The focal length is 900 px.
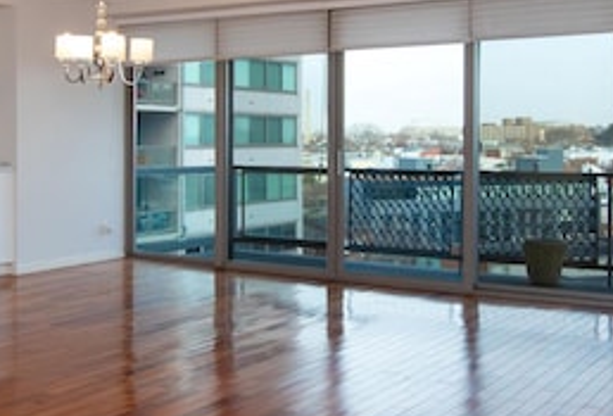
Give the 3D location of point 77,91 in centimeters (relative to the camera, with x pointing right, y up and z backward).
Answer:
(-210, 107, -821)

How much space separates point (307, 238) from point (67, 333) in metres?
2.88

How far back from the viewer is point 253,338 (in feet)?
17.6

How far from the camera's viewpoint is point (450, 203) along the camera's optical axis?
23.4ft

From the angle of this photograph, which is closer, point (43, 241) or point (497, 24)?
point (497, 24)

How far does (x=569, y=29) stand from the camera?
631 cm

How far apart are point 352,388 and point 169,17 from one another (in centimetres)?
485

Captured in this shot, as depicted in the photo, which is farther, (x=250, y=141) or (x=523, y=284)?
(x=250, y=141)

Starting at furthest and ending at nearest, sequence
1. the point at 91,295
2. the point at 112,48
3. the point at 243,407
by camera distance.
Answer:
the point at 91,295, the point at 112,48, the point at 243,407

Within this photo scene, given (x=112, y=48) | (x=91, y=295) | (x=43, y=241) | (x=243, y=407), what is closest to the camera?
(x=243, y=407)

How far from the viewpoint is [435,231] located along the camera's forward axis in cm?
723

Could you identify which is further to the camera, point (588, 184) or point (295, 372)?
point (588, 184)

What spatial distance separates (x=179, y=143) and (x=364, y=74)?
85.1 inches

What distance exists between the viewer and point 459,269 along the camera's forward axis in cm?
706

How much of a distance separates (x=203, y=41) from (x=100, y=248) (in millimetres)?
2189

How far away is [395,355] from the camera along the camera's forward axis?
16.2ft

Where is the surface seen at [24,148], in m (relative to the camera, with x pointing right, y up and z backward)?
(-2.41, 0.51, -7.71)

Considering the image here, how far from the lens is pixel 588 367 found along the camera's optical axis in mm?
4712

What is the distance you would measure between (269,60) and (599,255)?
10.9 ft

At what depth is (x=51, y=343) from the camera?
17.2 ft

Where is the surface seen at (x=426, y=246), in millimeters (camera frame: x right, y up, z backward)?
(970, -302, -7269)

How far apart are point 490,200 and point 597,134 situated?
97 centimetres

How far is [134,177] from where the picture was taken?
8.76m
